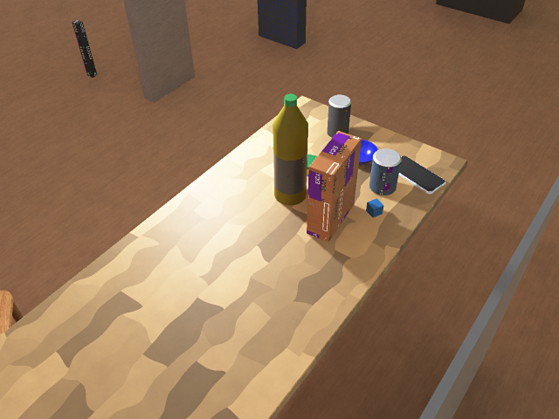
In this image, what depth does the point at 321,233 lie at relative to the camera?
4.525 feet

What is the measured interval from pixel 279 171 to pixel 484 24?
11.166 feet

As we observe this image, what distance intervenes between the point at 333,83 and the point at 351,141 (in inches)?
93.63

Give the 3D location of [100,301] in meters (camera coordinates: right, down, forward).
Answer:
(-0.409, 0.211, 1.267)

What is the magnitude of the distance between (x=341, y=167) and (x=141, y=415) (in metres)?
0.67

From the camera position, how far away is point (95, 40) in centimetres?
404.6

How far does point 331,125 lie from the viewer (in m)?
1.66

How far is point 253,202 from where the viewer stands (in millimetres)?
1496

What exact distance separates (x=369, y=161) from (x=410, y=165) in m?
0.12

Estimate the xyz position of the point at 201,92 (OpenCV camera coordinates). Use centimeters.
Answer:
(-50.1, -75.2, 354.0)

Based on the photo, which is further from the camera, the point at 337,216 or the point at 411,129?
the point at 411,129

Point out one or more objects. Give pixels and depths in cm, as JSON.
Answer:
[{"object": "can", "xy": [338, 114], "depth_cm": 162.0}]

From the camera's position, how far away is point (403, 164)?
1.59 meters

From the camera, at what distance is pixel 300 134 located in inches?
52.25

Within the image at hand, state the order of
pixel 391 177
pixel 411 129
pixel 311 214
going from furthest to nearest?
pixel 411 129 > pixel 391 177 > pixel 311 214

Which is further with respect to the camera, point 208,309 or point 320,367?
point 320,367

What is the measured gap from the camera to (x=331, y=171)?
4.070 ft

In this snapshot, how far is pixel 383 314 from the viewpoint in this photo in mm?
2314
